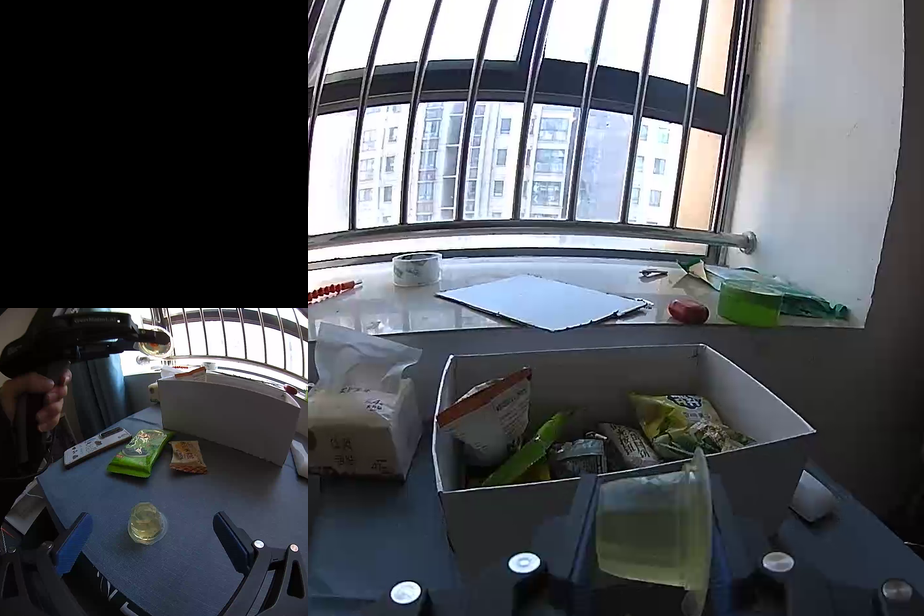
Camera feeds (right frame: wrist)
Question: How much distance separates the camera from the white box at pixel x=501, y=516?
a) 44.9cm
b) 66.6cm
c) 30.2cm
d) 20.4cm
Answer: d) 20.4cm

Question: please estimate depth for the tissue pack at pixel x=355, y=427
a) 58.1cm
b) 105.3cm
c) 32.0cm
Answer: c) 32.0cm

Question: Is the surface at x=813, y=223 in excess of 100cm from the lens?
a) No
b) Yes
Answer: a) No

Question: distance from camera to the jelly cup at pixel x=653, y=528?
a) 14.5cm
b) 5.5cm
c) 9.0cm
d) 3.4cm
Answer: c) 9.0cm

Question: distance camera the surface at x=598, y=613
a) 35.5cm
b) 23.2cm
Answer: b) 23.2cm

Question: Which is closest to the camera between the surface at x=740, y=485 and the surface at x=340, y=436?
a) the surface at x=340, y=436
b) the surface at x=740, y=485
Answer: b) the surface at x=740, y=485

